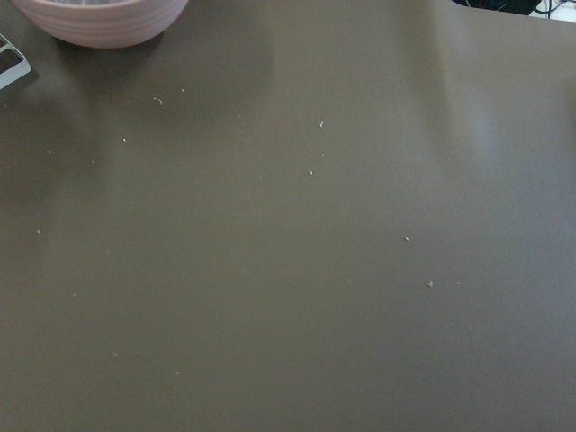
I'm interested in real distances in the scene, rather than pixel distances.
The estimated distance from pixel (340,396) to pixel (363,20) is 42.0 centimeters.
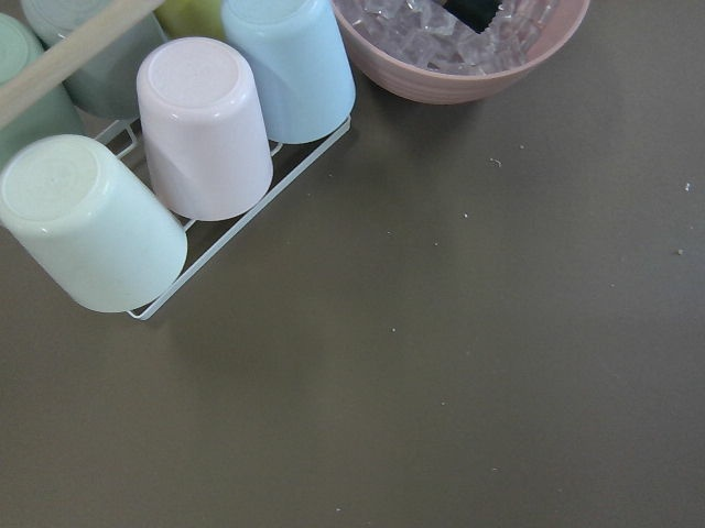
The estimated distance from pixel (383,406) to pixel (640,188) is 28.1 centimeters.
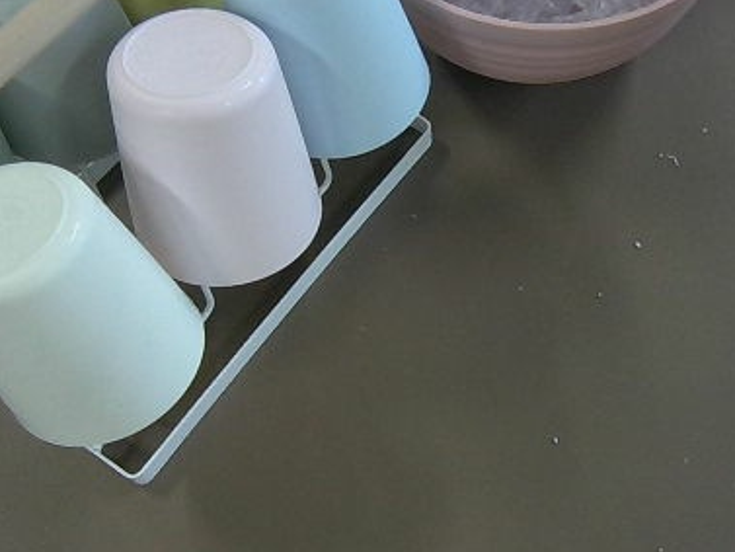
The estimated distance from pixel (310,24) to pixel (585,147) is 20.0 centimeters.
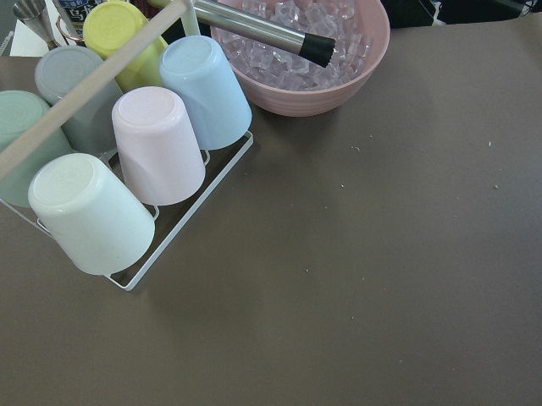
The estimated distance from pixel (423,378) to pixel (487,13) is 54.4 centimeters.
